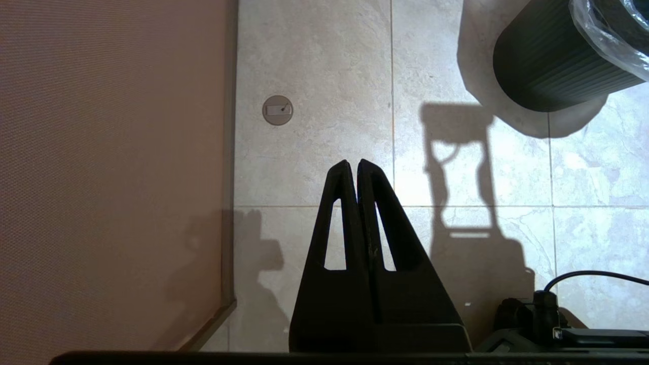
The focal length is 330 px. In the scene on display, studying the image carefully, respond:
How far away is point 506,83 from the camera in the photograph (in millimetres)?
628

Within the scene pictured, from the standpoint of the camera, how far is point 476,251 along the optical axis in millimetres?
623

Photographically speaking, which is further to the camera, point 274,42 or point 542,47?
point 274,42

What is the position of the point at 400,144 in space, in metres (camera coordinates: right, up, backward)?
(0.154, 0.077, -0.637)

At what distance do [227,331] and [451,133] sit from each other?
1.872 feet

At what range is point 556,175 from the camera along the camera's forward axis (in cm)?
62.9

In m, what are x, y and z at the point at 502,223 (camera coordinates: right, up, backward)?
(0.347, -0.077, -0.625)

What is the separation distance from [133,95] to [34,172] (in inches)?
5.56

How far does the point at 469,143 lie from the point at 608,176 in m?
0.277

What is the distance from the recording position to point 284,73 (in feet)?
2.124

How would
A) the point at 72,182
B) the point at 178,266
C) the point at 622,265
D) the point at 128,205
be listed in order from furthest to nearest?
the point at 622,265 > the point at 178,266 > the point at 128,205 > the point at 72,182

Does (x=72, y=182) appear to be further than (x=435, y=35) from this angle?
No

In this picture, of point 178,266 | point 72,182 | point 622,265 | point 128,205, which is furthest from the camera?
point 622,265

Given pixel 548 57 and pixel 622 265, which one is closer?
pixel 548 57

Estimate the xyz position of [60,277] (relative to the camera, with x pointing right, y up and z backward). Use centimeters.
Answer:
(-19.5, -7.1, -24.6)

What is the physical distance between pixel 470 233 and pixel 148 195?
548 millimetres

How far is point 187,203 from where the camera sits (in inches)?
18.73

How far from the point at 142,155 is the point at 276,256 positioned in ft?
1.100

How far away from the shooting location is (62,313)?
0.246 metres

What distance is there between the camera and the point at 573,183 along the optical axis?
628 millimetres

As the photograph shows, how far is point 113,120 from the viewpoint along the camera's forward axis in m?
0.310

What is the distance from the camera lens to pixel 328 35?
0.652 m

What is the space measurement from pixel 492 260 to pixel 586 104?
36.0cm
